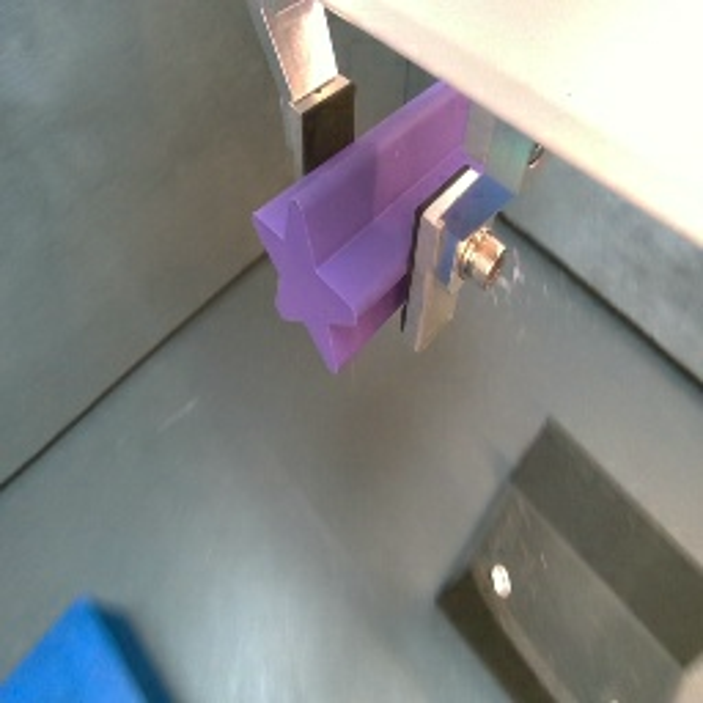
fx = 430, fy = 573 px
In this photo, does point [56, 435] lie less than 0.14 meters from the point the shot was taken from? (Y/N)
N.

In this photo, does point [81, 267] lie less than 0.1 meters from the point the shot was taken from? (Y/N)
N.

In this photo, does point [17, 193] lie less than 0.12 meters from the point the shot was taken from? (Y/N)
N.

In this photo, does point [306, 578] lie less than 0.2 meters from the point the shot was taken from? (Y/N)
N.

In this photo, does point [275, 113] lie less than 0.2 meters from the point the shot was taken from? (Y/N)
N.

In this photo, does point [42, 547] lie less than 0.4 meters from the point the shot was taken from? (Y/N)
Y.

At what distance from the camera does point [229, 536] appear? Tell me briefly.
Measured from the camera, point [229, 536] is 0.265 meters away.

